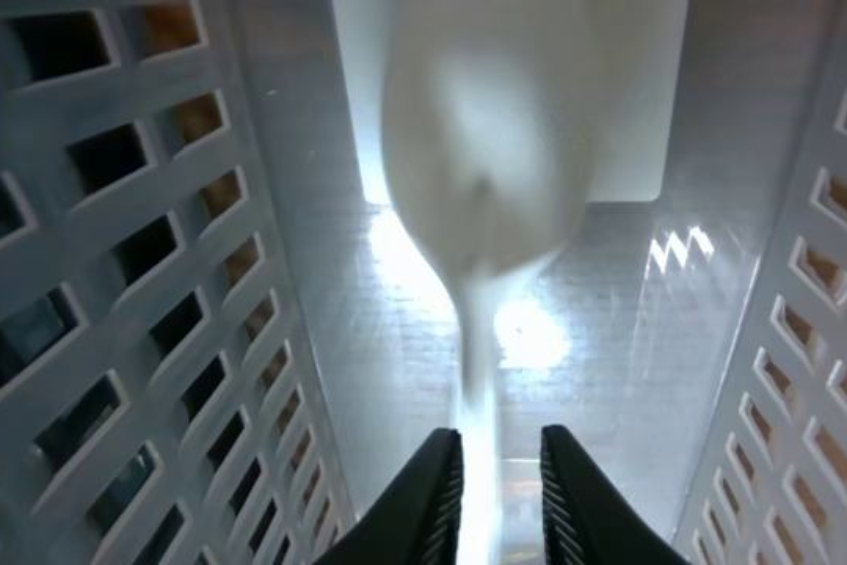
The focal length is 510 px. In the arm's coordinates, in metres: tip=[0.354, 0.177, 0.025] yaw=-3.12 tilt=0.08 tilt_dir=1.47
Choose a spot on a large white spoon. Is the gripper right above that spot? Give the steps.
Large white spoon: at (488, 102)
Where the gripper would land: (494, 358)
Error right in the picture ≈ -0.001 m
Error up in the picture ≈ 0.060 m
Picture right, in the arm's axes = (cos(yaw), sin(yaw)) = (cos(-3.12), sin(-3.12)) = (-1.000, -0.022)
Picture up, in the arm's axes = (-sin(yaw), cos(yaw)) = (0.022, -1.000)
Move = error right × picture right + error up × picture up = -0.001 × (-1.000, -0.022) + 0.060 × (0.022, -1.000) = (0.002, -0.060) m
New position = tip + move = (0.354, 0.177) + (0.002, -0.060) = (0.356, 0.117) m
Distance to move = √(0.002² + (-0.060)²) = 0.060 m
Lined up (within 0.02 m)? 0.060 ≥ 0.02, so no
